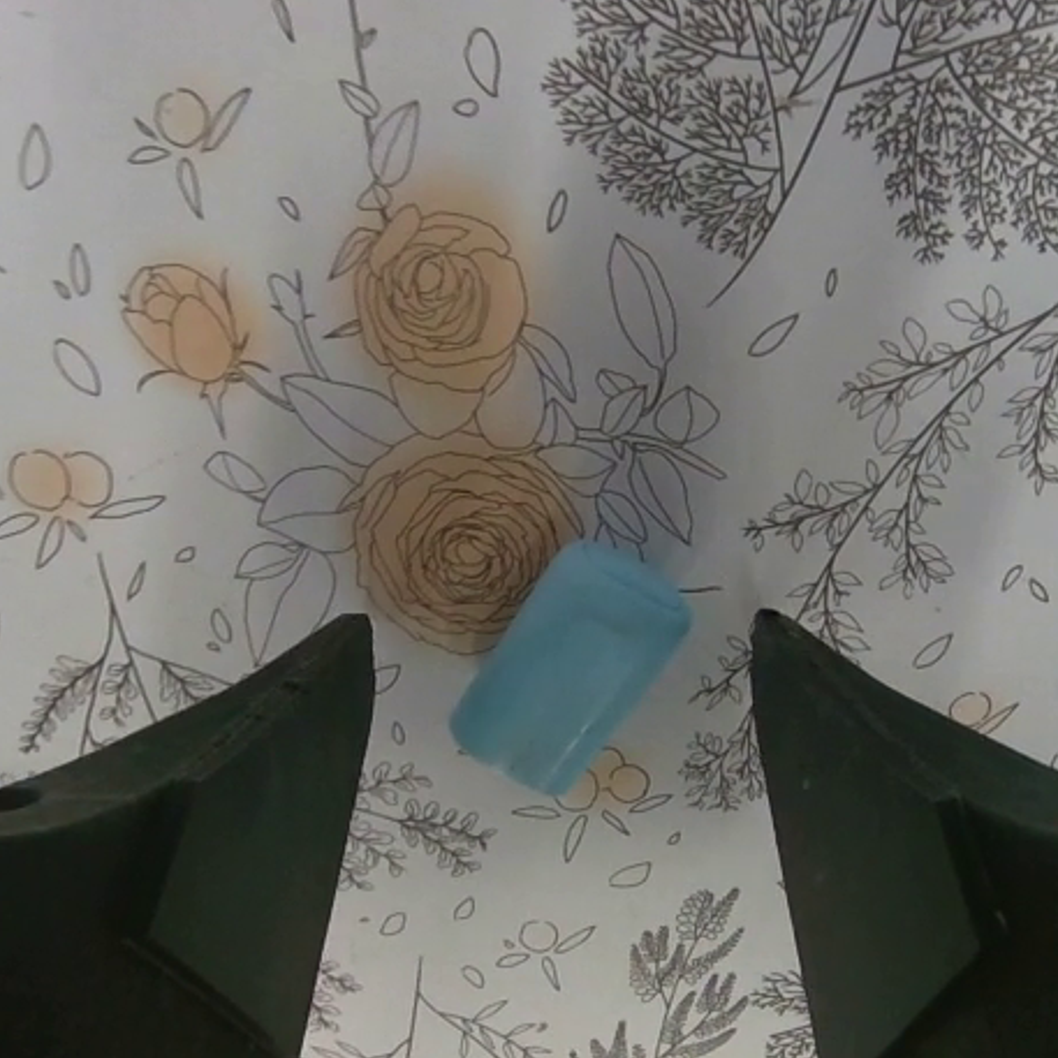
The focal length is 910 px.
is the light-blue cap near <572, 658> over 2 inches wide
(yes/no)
No

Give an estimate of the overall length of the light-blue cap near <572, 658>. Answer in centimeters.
4.0 centimeters

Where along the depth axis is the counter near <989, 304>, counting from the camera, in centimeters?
13.5 centimeters

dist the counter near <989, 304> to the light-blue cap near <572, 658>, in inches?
3.2 inches

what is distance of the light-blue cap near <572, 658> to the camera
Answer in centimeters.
13.9 centimeters

